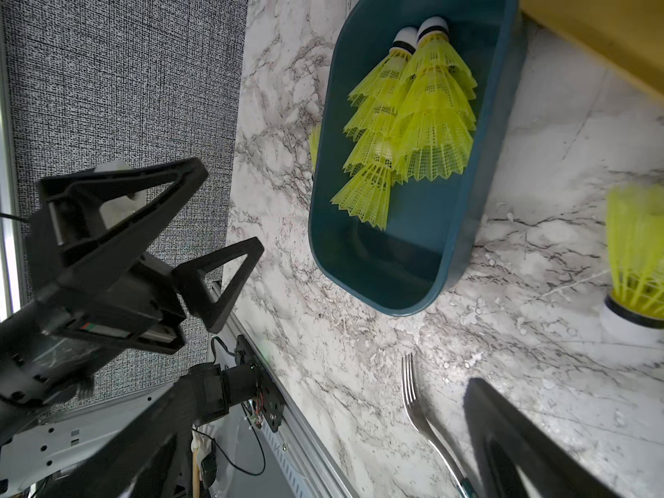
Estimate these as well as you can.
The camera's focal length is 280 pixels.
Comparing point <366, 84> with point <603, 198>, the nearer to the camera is point <603, 198>.
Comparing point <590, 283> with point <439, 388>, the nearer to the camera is point <590, 283>.
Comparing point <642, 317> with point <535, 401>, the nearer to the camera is point <642, 317>.
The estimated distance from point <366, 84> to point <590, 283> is 22.4 centimeters.
